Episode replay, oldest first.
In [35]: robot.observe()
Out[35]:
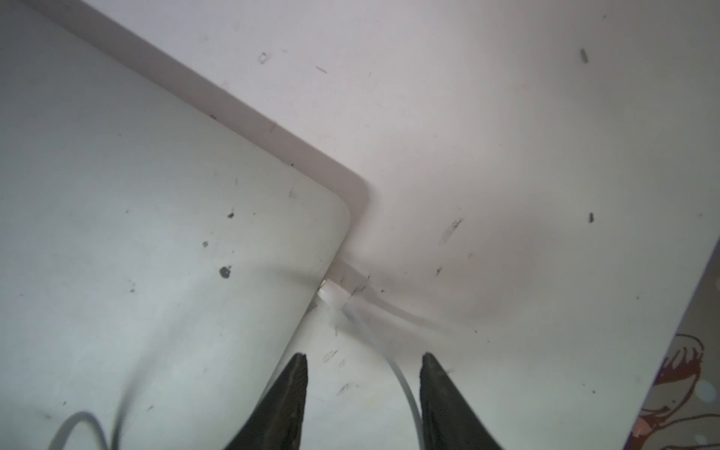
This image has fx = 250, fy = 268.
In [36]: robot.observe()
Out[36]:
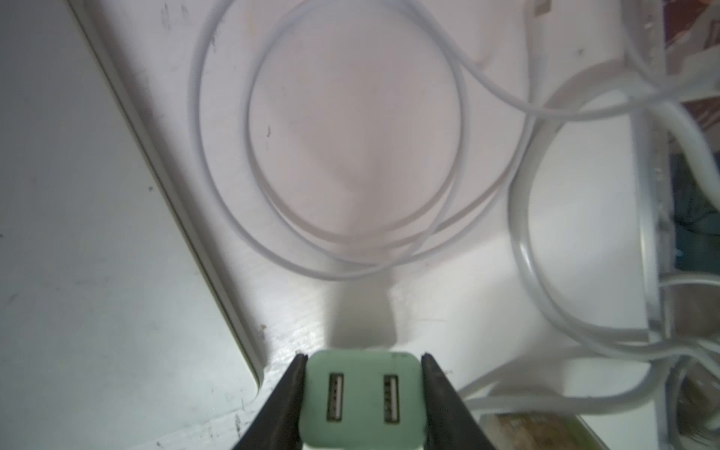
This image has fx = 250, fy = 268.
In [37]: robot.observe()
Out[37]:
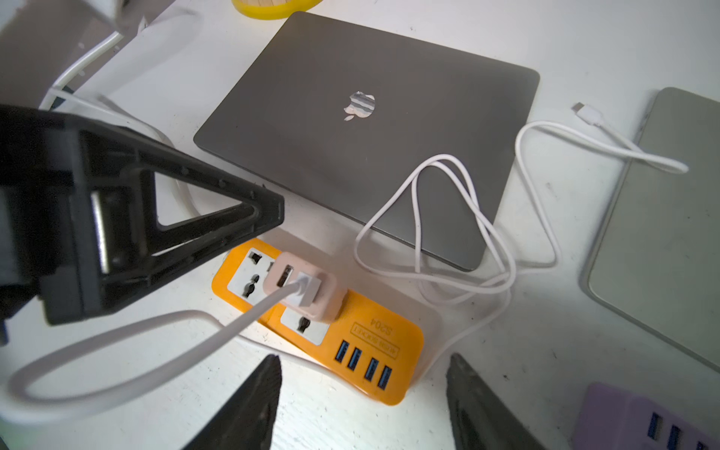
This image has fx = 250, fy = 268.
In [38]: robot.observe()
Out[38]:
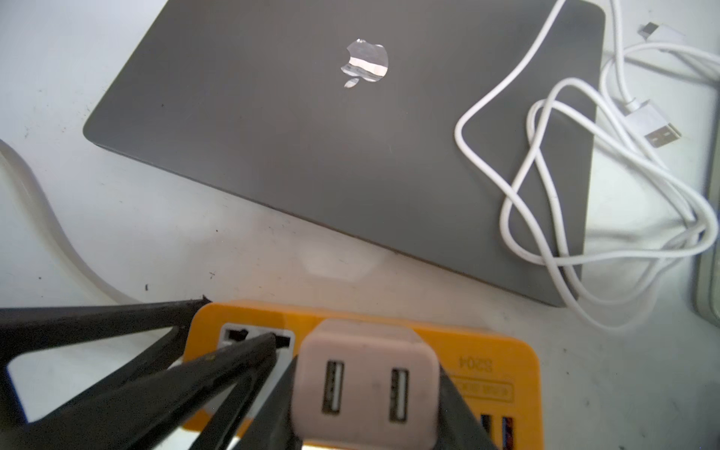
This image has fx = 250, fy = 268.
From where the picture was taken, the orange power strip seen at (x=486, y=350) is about 10.5 cm away.
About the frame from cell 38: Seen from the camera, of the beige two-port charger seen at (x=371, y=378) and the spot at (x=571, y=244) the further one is the spot at (x=571, y=244).
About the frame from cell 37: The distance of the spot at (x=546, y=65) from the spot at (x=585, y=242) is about 18.8 cm.
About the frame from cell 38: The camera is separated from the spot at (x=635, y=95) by 17.8 cm.
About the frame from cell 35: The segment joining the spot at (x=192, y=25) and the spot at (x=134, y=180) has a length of 6.1 cm.
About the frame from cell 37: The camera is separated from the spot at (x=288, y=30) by 31.5 cm.
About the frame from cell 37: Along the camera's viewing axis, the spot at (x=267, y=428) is 8.4 cm out.
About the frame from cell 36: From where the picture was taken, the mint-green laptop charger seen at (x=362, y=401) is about 7.6 cm away.
